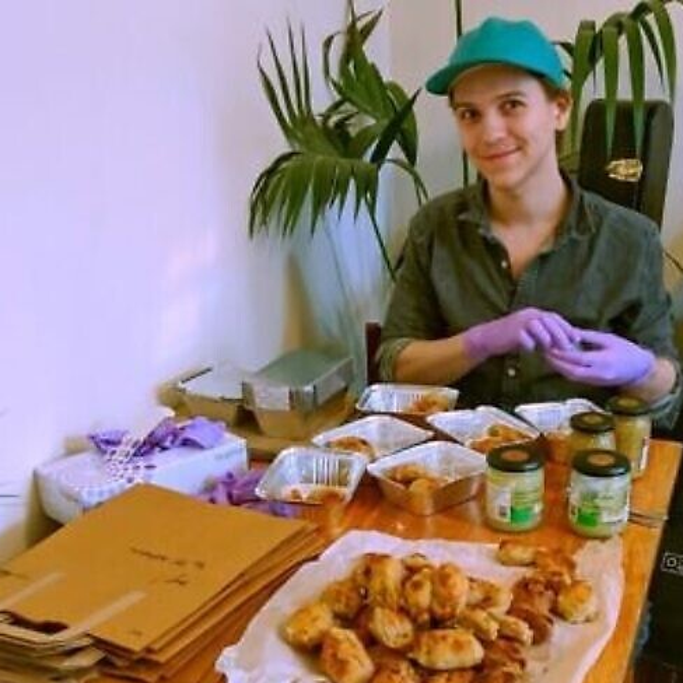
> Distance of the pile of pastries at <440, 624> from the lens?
4.9 feet
